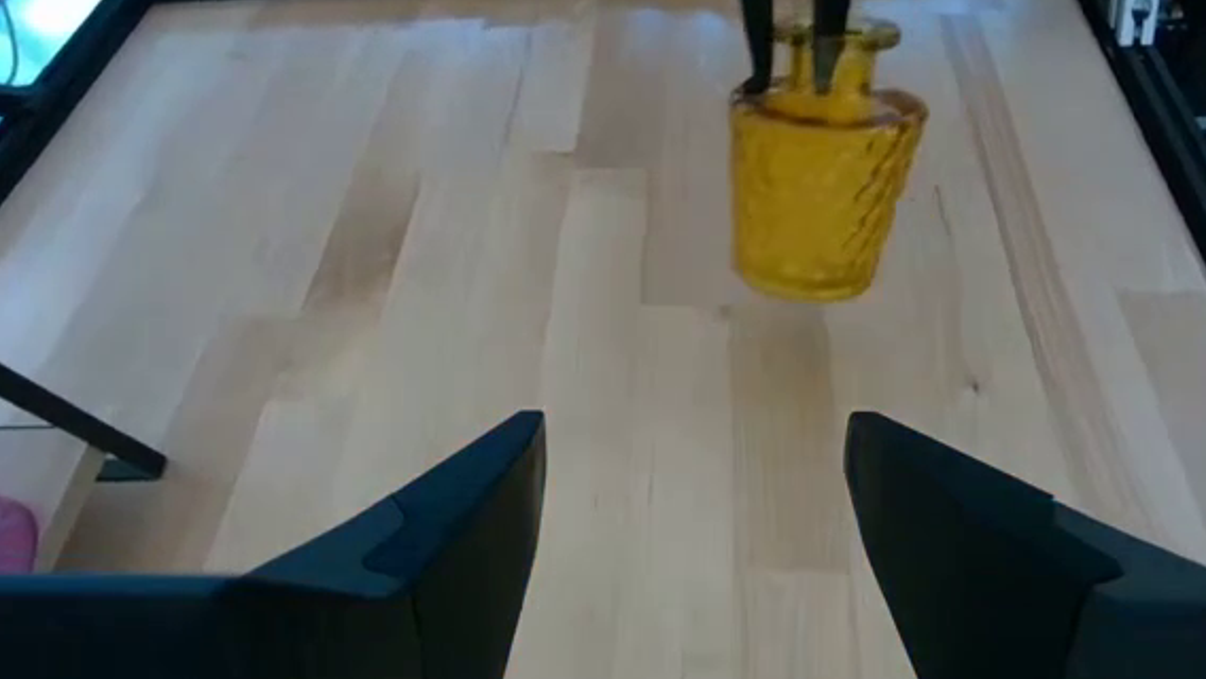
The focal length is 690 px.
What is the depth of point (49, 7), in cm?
223.6
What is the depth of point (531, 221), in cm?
39.7
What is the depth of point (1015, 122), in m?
0.404
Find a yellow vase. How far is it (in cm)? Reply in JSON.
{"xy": [824, 145], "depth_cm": 24.7}
